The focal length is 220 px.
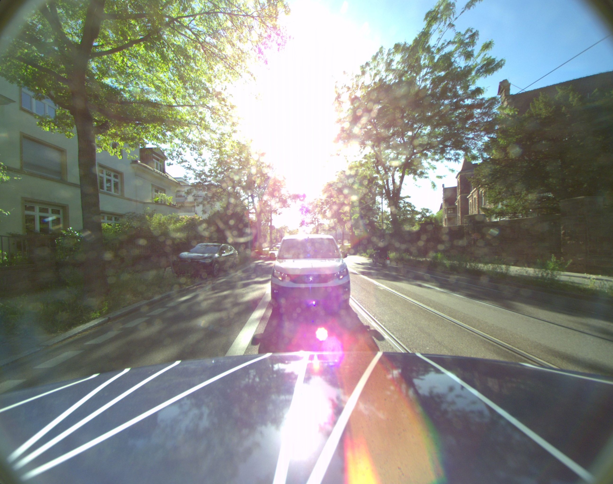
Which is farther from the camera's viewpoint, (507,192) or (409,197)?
(409,197)

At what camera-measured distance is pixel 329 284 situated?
4.28 metres

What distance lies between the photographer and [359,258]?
2005 centimetres

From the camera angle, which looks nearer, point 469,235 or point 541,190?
point 469,235

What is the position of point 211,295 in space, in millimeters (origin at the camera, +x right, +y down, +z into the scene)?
(-3286, 1726, 7343)

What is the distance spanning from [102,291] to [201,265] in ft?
13.6

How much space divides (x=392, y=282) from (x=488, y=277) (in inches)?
136

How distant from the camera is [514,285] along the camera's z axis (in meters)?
7.16

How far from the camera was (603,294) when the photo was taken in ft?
17.4

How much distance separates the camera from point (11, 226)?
9983mm

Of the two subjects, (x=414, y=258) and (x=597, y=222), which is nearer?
(x=597, y=222)

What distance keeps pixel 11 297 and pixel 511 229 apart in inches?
749

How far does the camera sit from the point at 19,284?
6.36m

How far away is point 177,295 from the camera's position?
285 inches

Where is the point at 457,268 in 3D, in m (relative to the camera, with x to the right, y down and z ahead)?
(6.56, 1.04, 9.43)

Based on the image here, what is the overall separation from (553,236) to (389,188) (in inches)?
332

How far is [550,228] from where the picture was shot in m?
8.79

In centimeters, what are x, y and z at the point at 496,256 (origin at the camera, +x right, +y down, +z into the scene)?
(989, 62, 1129)

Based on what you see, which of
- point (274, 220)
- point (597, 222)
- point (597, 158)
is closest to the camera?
point (597, 222)

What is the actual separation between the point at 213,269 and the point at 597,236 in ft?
48.4

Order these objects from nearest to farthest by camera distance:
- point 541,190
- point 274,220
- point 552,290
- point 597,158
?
1. point 552,290
2. point 597,158
3. point 541,190
4. point 274,220

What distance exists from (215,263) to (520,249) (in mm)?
14411

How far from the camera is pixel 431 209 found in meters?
74.2
